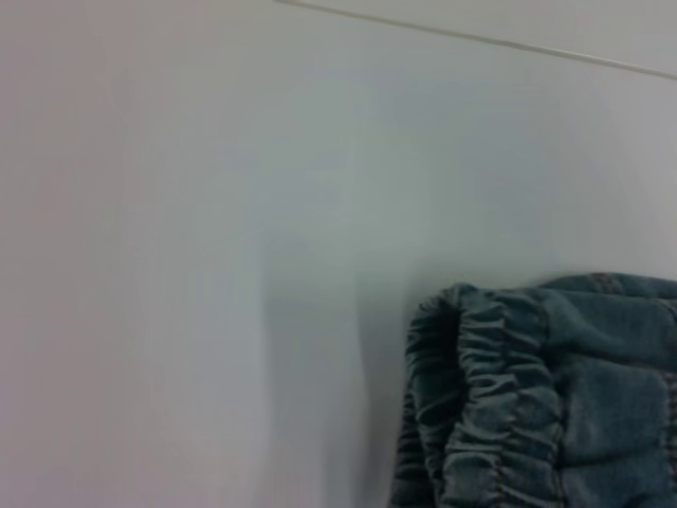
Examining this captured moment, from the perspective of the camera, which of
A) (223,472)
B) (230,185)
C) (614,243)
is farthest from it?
(614,243)

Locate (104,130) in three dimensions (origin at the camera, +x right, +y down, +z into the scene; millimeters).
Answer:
(-91, -51, 260)

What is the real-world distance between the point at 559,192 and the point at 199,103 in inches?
7.10

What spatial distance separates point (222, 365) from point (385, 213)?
0.332 feet

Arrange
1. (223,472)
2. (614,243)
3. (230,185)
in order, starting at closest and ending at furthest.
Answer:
(223,472) → (230,185) → (614,243)

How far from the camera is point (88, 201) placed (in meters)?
0.25

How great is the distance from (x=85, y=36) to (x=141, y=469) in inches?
7.09

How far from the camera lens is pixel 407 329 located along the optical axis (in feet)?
0.87

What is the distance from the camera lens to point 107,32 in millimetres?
281

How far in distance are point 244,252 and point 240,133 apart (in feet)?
0.19

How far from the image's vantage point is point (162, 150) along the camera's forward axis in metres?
0.27

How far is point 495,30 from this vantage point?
361 mm

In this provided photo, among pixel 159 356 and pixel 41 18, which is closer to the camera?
pixel 159 356

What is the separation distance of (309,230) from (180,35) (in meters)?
0.11

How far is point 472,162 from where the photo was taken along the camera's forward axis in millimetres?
316

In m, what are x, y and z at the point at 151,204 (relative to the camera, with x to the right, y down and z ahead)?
(-0.070, -0.021, 0.254)

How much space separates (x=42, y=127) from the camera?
0.829ft

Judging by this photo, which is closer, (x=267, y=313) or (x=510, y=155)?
(x=267, y=313)

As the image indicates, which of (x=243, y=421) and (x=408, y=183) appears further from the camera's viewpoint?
(x=408, y=183)

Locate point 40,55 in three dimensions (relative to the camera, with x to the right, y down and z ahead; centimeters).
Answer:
(-11.9, -8.2, 26.6)

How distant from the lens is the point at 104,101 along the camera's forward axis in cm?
26.6

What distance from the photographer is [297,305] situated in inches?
10.03

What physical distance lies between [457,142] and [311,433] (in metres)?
0.16
